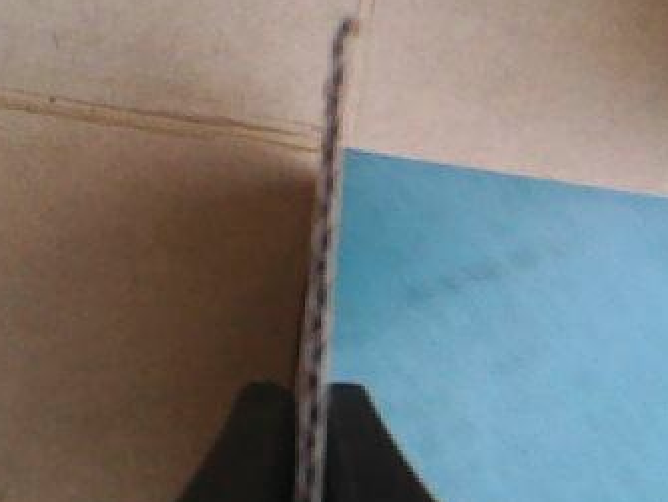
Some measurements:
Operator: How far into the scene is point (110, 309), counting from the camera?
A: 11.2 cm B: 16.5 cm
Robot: B
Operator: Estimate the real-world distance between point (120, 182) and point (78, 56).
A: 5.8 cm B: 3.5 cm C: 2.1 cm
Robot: C
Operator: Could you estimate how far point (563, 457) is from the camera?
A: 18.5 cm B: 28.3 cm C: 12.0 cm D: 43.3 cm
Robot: A
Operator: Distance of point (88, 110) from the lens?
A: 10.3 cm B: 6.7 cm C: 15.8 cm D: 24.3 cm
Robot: C
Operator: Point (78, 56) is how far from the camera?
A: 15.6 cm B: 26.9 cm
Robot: A
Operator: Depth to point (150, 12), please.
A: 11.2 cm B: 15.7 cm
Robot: B
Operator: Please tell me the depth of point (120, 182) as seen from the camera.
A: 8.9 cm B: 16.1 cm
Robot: B
